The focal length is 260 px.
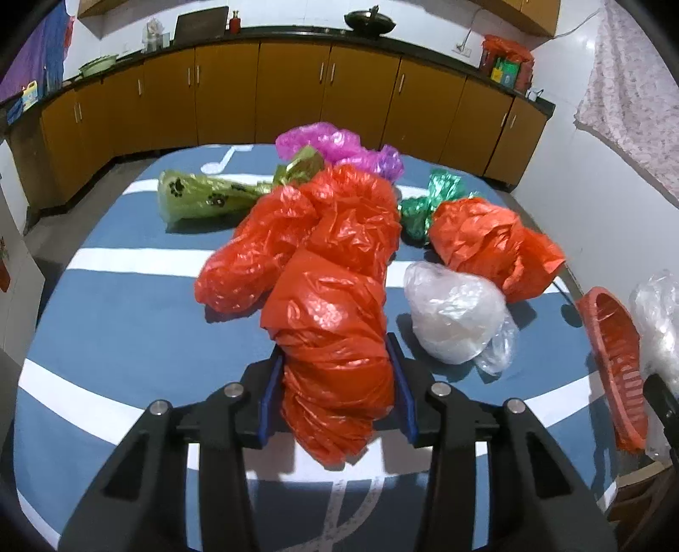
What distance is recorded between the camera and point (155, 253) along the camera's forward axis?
186mm

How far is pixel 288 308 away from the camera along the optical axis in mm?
89

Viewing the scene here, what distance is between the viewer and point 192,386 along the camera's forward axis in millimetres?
126

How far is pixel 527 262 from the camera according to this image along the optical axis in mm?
160

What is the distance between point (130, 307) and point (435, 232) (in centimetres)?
24.2

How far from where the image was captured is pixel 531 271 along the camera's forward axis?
0.520 feet

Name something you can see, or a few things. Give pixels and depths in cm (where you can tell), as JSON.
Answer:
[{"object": "purple translucent bag", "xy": [335, 147], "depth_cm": 24.5}, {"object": "small shiny green bag", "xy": [425, 204], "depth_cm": 22.2}, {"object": "rounded clear-white bag", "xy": [454, 314]}, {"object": "red basket", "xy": [615, 361]}, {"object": "olive-green bag", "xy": [200, 198], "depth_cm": 19.0}, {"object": "duller orange bag", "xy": [492, 242], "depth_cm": 16.2}]

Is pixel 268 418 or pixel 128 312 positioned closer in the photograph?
pixel 268 418

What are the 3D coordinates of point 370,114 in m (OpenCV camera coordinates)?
(0.189, -0.945, 1.289)

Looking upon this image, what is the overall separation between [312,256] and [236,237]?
0.083 m

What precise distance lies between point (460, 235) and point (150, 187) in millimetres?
347

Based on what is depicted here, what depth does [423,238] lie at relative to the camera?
23.4 cm

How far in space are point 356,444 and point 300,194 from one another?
14.3 centimetres

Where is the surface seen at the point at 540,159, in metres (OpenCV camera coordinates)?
(1.477, -0.865, 1.326)

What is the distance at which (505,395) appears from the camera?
0.144m

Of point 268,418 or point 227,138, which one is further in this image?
point 227,138

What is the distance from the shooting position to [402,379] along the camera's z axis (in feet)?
0.280

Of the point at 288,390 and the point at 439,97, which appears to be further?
the point at 439,97
